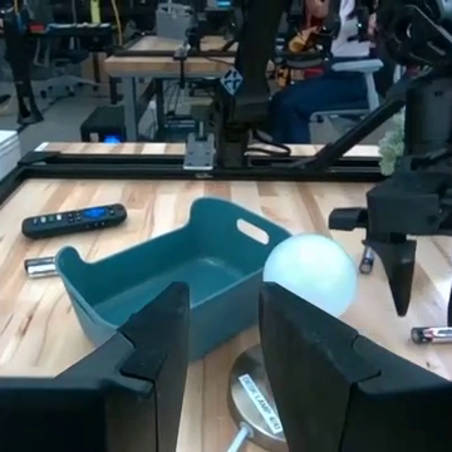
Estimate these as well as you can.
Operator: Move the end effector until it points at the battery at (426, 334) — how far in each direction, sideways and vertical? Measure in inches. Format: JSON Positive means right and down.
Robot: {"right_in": 8.2, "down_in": 6.4}
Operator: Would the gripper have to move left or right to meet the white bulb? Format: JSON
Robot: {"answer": "right"}
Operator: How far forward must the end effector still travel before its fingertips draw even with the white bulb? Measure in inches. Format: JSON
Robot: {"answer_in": 5.0}
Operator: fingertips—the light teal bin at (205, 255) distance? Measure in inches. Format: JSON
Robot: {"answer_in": 14.7}
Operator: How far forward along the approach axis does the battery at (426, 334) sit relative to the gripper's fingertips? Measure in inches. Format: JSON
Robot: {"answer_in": 8.8}
